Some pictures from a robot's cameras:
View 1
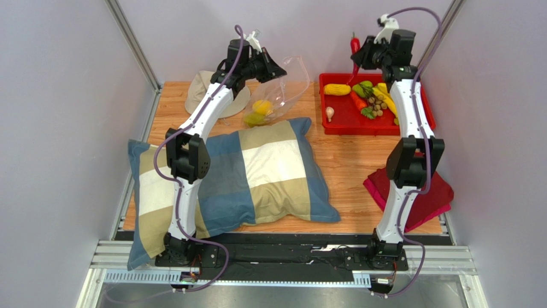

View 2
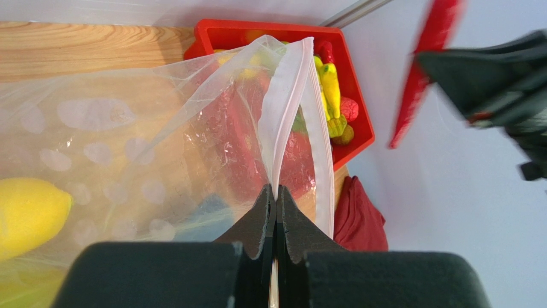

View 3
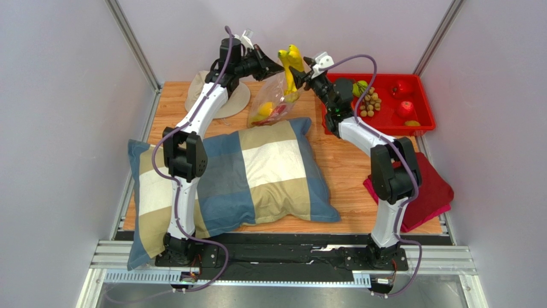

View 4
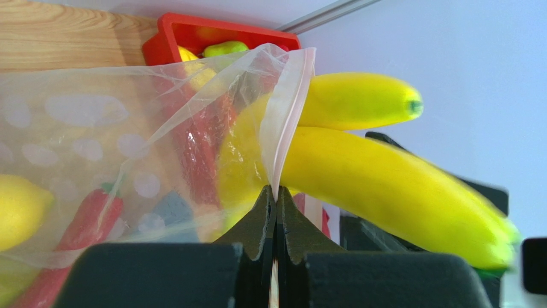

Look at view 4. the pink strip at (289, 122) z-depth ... 5.0 in
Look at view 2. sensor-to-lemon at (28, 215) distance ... 9.1 in
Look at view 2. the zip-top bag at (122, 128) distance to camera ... 13.5 in
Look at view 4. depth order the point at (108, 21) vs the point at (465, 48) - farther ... the point at (465, 48)
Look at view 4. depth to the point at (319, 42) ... 27.9 in
